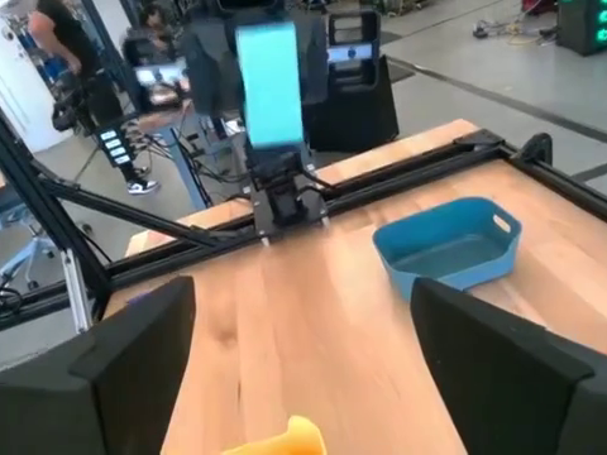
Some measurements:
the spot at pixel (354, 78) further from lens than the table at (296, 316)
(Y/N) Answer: N
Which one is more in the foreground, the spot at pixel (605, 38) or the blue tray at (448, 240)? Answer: Checking the spot at pixel (605, 38) against the blue tray at (448, 240), the one with less depth is the blue tray at (448, 240).
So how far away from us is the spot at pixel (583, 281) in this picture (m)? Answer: Along the camera's viewing axis, the spot at pixel (583, 281) is 0.46 m out.
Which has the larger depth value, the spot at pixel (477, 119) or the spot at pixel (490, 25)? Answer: Between the spot at pixel (477, 119) and the spot at pixel (490, 25), the more distant from the lens is the spot at pixel (490, 25).
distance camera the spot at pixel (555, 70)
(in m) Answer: The camera's distance to the spot at pixel (555, 70) comes out to 2.94 m.
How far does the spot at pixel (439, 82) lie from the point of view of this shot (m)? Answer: Along the camera's viewing axis, the spot at pixel (439, 82) is 3.34 m out.
